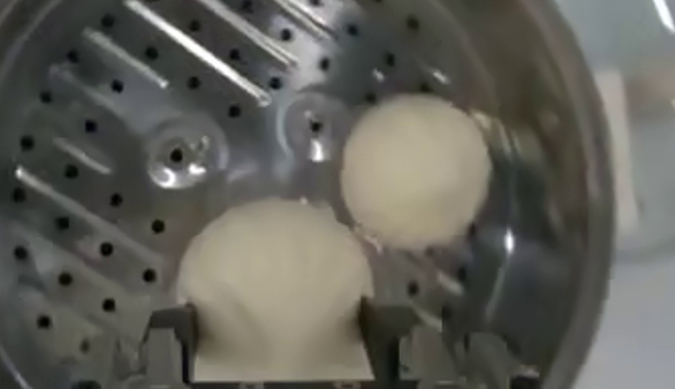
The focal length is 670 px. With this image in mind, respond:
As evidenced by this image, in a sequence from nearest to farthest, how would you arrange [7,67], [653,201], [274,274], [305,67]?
[274,274]
[7,67]
[305,67]
[653,201]

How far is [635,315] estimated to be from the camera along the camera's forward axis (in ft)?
1.98

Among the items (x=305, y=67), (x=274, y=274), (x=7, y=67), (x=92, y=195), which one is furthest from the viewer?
(x=305, y=67)

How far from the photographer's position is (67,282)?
0.32 metres

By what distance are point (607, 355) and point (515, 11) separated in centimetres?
39.7

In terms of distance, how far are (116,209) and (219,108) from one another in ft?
0.23

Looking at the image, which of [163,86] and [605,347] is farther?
[605,347]

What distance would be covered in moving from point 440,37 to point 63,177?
20.4 cm

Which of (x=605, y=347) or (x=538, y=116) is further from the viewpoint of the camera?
(x=605, y=347)

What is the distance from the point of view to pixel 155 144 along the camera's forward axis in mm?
319

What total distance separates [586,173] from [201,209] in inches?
7.07

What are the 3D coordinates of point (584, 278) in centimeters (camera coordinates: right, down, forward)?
(11.2, 3.8, 32.4)

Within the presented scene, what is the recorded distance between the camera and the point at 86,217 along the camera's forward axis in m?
0.31

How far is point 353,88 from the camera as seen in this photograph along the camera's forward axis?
0.35 meters

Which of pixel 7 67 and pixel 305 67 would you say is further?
pixel 305 67

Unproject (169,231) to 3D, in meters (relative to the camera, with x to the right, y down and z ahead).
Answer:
(-0.084, 0.019, 0.327)

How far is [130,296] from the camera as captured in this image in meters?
0.33

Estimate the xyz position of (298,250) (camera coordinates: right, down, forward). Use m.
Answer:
(-0.014, 0.019, 0.236)

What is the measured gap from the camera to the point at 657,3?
0.57 m

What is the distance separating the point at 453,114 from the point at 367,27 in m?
0.06

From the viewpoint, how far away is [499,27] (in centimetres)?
31.8

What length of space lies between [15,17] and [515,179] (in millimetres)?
258

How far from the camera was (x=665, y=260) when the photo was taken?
1.979ft
